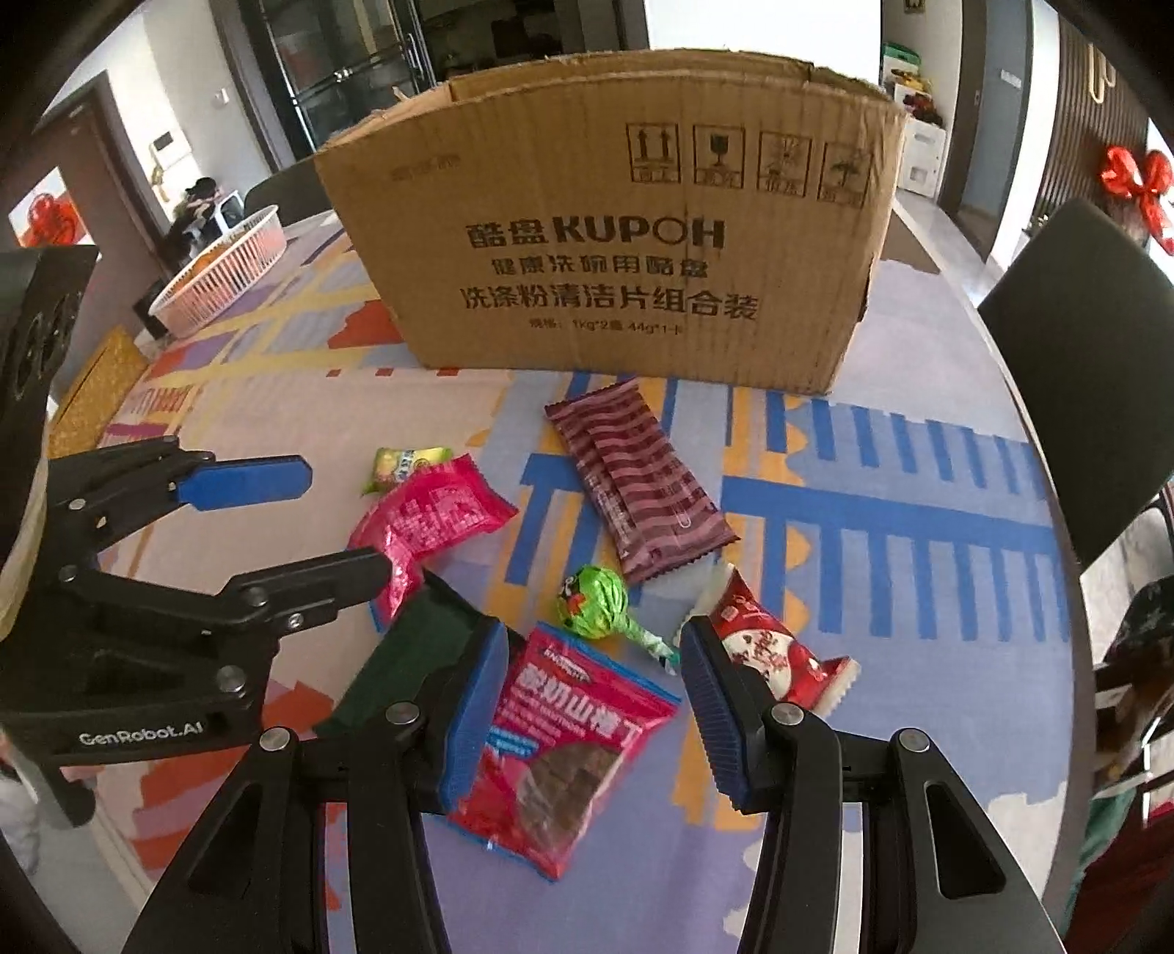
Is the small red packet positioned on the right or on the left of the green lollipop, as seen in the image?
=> right
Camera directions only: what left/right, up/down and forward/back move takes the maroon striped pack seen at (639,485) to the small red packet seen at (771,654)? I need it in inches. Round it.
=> 1 right, 2 down and 2 back
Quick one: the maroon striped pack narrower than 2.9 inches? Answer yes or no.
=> Yes.
